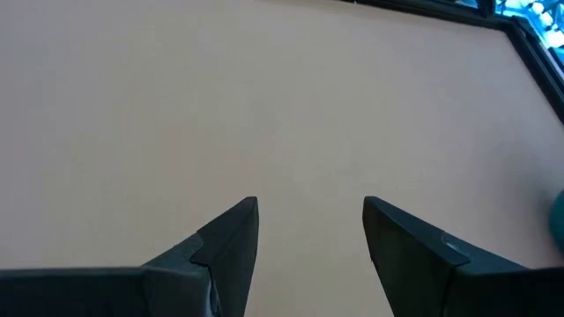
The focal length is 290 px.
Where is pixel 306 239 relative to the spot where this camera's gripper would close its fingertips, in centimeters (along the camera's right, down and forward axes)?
(0.5, 3.7, 9.5)

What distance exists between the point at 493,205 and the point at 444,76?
16.3cm

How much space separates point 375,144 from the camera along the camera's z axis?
0.263 meters

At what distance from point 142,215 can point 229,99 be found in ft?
0.330

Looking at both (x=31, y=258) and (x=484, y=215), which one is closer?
(x=31, y=258)

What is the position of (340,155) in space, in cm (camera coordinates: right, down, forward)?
(4.7, -0.4, 24.2)

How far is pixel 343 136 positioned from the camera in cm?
25.0

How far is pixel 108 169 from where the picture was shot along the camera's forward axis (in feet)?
0.552

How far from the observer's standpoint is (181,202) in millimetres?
179

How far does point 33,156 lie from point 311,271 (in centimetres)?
18.1

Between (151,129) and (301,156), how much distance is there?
0.109 metres

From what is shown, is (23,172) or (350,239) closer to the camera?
(23,172)

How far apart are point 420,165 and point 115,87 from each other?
0.877 feet

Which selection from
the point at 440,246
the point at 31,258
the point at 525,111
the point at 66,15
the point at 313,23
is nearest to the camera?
the point at 440,246

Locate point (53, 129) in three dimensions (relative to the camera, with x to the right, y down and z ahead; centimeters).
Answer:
(-13.3, -1.8, 16.2)

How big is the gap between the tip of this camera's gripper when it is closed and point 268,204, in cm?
9.4

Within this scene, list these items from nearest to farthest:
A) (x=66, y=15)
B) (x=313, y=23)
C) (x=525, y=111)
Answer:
(x=66, y=15) → (x=313, y=23) → (x=525, y=111)

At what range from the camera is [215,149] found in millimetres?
198

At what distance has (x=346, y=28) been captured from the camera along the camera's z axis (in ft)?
0.990

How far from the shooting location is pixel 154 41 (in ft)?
0.675

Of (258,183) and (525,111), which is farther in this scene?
(525,111)

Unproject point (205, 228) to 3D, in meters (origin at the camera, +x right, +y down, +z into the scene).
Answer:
(-0.022, 0.019, 0.080)

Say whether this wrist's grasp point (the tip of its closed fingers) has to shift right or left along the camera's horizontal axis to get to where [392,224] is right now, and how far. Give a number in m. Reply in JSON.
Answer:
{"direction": "right", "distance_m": 0.021}

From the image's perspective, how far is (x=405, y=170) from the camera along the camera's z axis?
10.59 inches

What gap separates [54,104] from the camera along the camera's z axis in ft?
0.546

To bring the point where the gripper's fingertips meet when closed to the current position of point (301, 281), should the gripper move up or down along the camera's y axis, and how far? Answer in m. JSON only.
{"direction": "down", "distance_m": 0.063}
